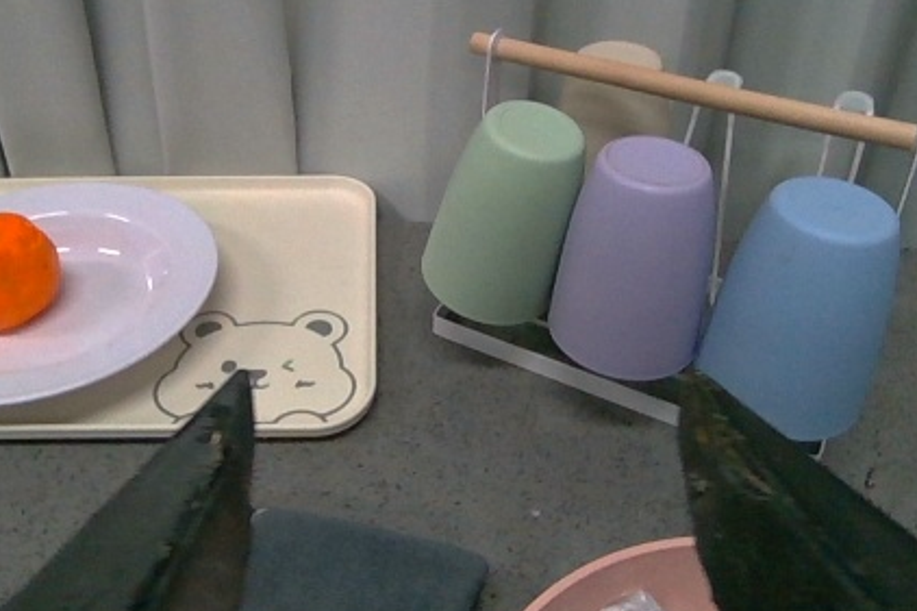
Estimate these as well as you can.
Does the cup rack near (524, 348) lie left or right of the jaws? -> Right
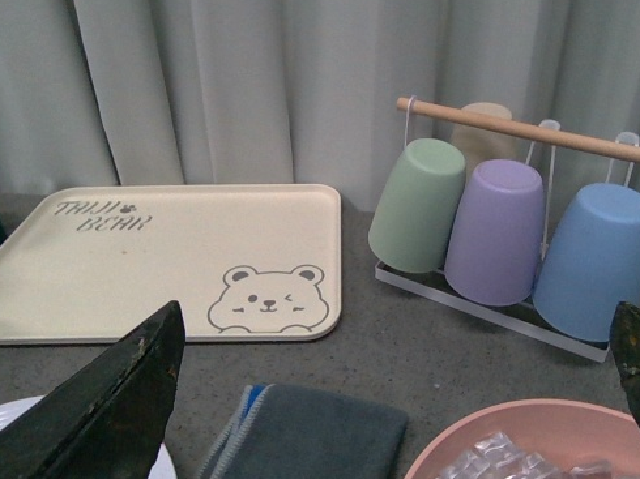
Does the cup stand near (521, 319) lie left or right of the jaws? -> Right
